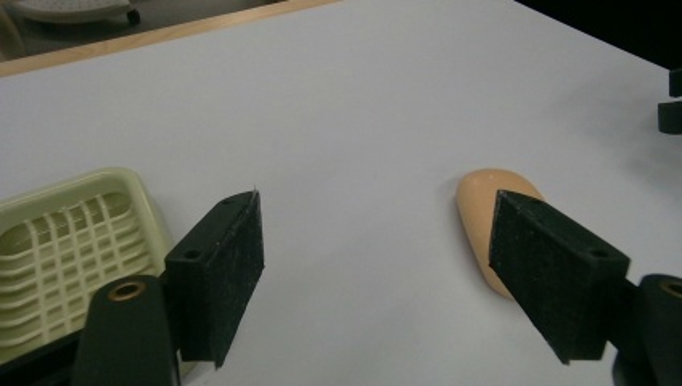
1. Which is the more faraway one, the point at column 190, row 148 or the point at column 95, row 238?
point at column 190, row 148
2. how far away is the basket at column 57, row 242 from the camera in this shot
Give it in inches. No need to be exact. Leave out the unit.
7
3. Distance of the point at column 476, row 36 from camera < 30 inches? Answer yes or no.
Yes
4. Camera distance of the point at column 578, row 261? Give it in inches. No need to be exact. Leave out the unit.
3
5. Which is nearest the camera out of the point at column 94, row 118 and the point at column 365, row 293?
point at column 365, row 293
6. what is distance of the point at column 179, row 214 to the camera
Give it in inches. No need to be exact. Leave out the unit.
9
